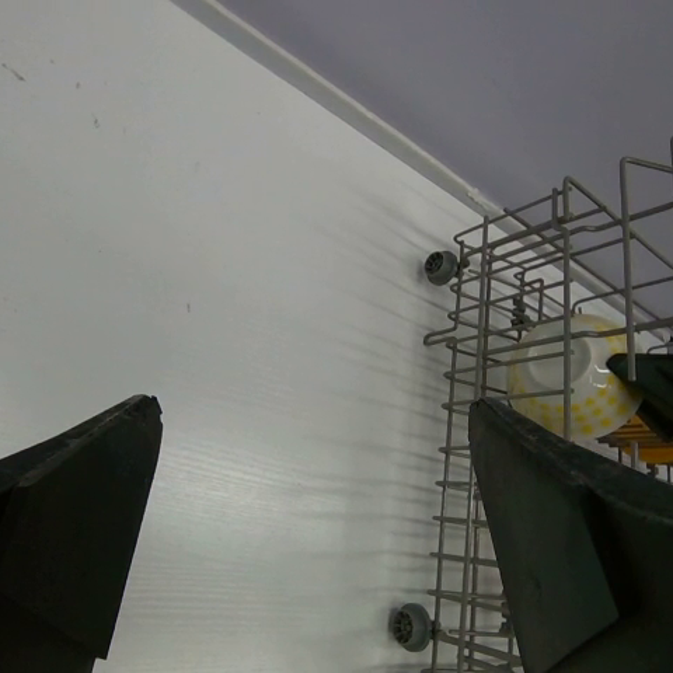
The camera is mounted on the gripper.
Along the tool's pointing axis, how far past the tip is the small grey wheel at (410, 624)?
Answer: 2.0 centimeters
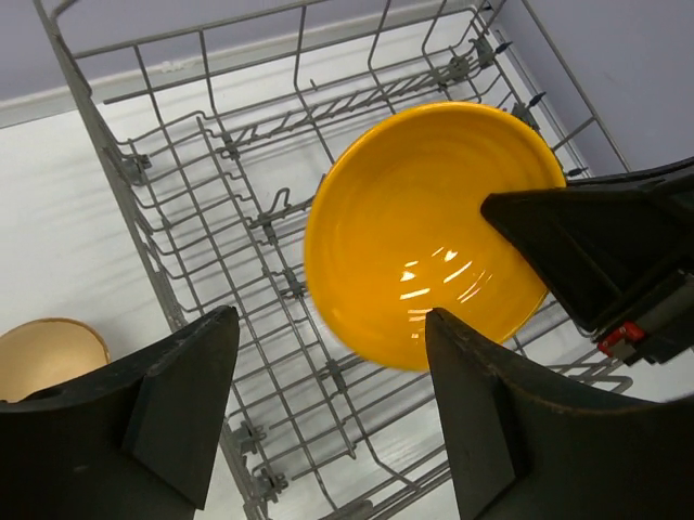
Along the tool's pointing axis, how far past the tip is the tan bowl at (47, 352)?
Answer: 11.7 centimeters
